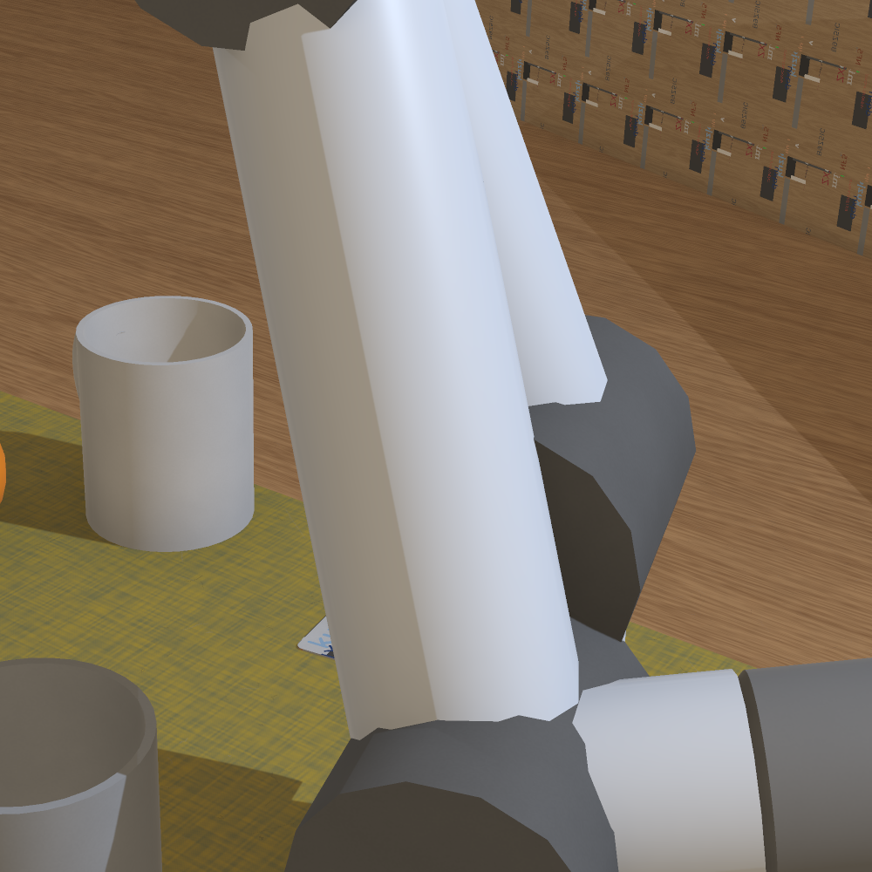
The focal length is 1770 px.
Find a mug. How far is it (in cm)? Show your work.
Pixel: (166, 421)
Opposite edges: (162, 296), (164, 551)
Apparent size = sqrt((164 - 162)**2 + (551 - 296)**2) = 255 px
True size ~ 12.1 cm
Depth = focal length * true size / apparent size = 1770 * 12.1 / 255 = 84.0 cm
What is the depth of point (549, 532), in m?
0.473
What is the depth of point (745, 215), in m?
3.514
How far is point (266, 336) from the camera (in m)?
2.893
